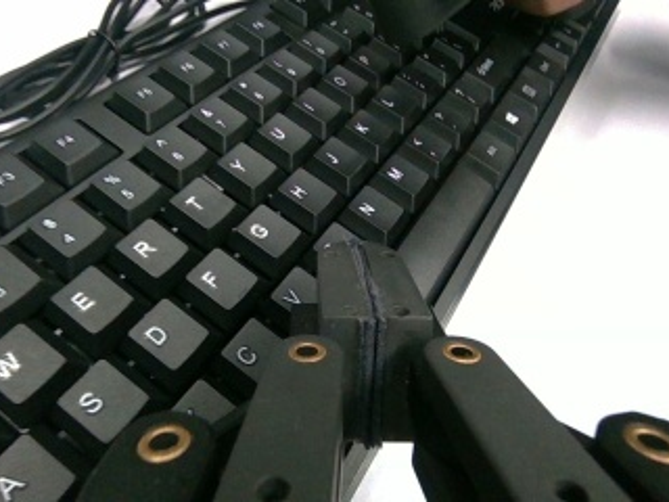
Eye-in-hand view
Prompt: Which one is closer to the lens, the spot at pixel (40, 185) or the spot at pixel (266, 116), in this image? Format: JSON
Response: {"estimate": "spot at pixel (40, 185)"}

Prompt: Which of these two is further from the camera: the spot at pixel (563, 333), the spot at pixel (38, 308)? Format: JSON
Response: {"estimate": "spot at pixel (563, 333)"}

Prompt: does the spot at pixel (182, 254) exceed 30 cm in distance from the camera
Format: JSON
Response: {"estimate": false}

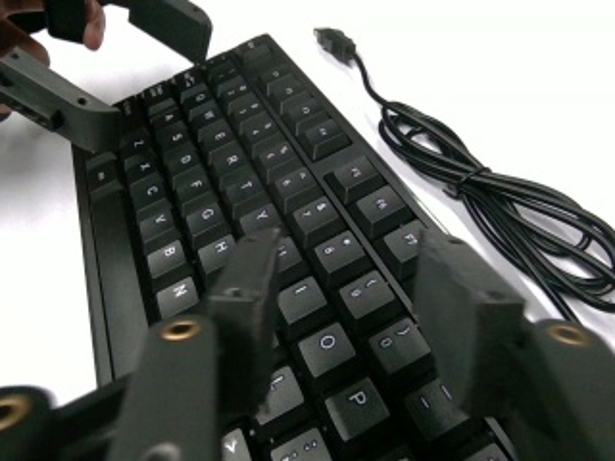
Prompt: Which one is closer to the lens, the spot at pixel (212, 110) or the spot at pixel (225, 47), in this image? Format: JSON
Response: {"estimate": "spot at pixel (212, 110)"}

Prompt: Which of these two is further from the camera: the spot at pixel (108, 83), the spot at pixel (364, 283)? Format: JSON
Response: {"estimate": "spot at pixel (108, 83)"}

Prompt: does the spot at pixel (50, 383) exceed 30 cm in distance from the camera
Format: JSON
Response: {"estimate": false}

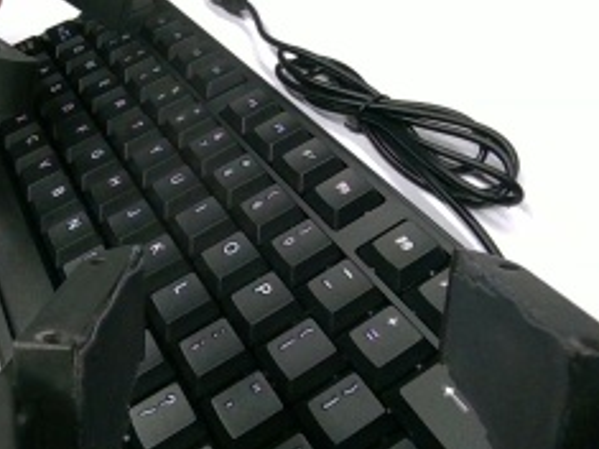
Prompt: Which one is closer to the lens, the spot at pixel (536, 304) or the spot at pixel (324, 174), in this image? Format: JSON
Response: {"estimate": "spot at pixel (536, 304)"}

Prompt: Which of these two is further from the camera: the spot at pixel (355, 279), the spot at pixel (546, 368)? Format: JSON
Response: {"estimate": "spot at pixel (355, 279)"}

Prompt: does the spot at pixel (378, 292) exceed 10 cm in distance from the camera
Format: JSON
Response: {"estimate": true}

